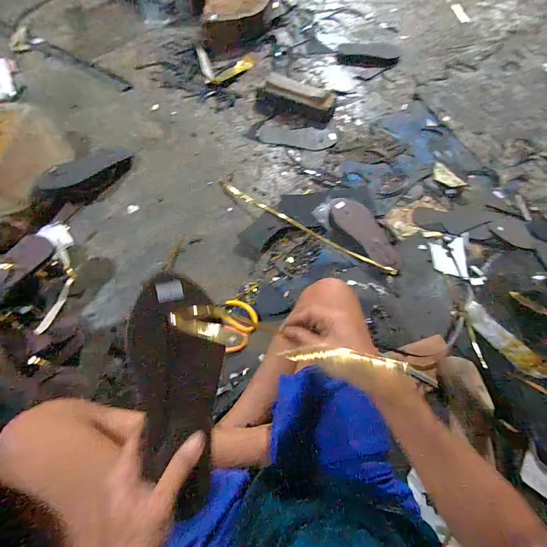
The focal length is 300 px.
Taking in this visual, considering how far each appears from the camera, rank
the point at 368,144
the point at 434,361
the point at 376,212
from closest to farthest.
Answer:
the point at 434,361 < the point at 376,212 < the point at 368,144

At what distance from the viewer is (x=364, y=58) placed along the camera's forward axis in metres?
1.034

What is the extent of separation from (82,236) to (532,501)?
105.4 cm

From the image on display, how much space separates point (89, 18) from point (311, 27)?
0.799m

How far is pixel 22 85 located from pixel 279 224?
927 mm

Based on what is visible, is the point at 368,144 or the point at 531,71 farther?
the point at 531,71

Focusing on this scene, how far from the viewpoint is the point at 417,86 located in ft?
3.330

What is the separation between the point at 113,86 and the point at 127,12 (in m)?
0.364

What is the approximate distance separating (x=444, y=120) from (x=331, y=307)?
776 mm

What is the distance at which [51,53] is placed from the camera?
969 mm

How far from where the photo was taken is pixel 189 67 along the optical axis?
1.008 meters

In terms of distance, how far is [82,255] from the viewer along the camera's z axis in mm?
694

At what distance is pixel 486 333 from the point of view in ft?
2.017

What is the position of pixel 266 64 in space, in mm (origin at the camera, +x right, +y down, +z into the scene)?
(-25, -720, 1023)

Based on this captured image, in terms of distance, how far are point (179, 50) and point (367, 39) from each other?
671 mm

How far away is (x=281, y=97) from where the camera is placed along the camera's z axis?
35.80 inches

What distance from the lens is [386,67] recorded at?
103.2 cm

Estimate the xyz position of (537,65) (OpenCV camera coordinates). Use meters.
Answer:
(0.992, -0.781, 1.119)

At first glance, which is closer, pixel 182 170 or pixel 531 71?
pixel 182 170

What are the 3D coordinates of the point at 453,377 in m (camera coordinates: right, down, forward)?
(0.353, 0.204, 0.584)

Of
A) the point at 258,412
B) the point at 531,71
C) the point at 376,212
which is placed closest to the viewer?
the point at 258,412

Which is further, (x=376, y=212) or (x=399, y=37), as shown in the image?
(x=399, y=37)

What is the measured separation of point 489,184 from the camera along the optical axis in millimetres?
846
